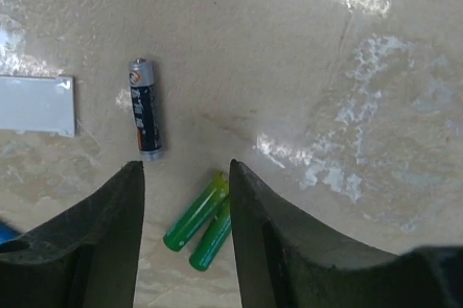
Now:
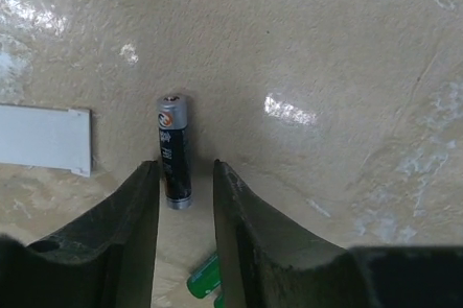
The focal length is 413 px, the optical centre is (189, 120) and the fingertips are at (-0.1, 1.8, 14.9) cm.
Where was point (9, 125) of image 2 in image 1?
[5, 94]
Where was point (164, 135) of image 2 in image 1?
[135, 92]
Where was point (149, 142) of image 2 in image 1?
[123, 103]
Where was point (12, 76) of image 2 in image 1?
[8, 50]
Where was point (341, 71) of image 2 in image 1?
[278, 33]
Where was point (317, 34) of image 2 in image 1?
[255, 3]
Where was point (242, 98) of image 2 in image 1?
[199, 61]
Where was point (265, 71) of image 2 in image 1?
[216, 36]
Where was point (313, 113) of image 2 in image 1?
[259, 71]
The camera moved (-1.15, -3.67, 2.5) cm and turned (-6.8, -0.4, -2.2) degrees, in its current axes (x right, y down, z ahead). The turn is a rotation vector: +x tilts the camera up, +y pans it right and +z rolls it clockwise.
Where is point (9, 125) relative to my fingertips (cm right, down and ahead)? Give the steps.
Same point in image 1: (5, 94)
Lens distortion: small
Corrected for the turn = (5, 94) rotated by (6.8, 0.4, 2.2) degrees = (8, 37)
Disparity in y = 37 − 125 = -88 px
Pixels from centre = 37 − 120 = -83 px
Depth = (focal length × move down − pixels from centre × move ahead) ÷ disparity = (413 × (-3.67) − (-83) × 2.5) ÷ (-88) = (-1515.71 − (-207.5)) ÷ (-88) = -1308.21 ÷ (-88) = 14.9 cm
Right of the camera = (x − centre x) × depth ÷ focal length = (9 − 189) × 14.9 ÷ 413 = -6.5 cm
Down from the camera = (y − centre y) × depth ÷ focal length = (125 − 120) × 14.9 ÷ 413 = 0.2 cm
Offset = (right, down, depth) − fingertips = (-6.5, 0.2, 14.9) − (-0.1, 1.8, 14.9) = (-6.4, -1.6, 0.0) cm
Would closing now pinch that exact spot? no
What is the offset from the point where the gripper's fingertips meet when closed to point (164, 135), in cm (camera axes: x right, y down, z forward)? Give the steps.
Same point in image 1: (135, 92)
Lens distortion: small
Corrected for the turn = (135, 92) rotated by (6.8, 0.4, 2.2) degrees = (139, 40)
Disparity in y = 40 − 135 = -95 px
Pixels from centre = 40 − 120 = -80 px
Depth = (focal length × move down − pixels from centre × move ahead) ÷ disparity = (413 × (-3.67) − (-80) × 2.5) ÷ (-95) = (-1515.71 − (-200)) ÷ (-95) = -1315.71 ÷ (-95) = 13.8 cm
Right of the camera = (x − centre x) × depth ÷ focal length = (164 − 189) × 13.8 ÷ 413 = -0.8 cm
Down from the camera = (y − centre y) × depth ÷ focal length = (135 − 120) × 13.8 ÷ 413 = 0.5 cm
Offset = (right, down, depth) − fingertips = (-0.8, 0.5, 13.8) − (-0.1, 1.8, 14.9) = (-0.7, -1.3, -1.1) cm
Would closing now pinch that exact spot? maybe
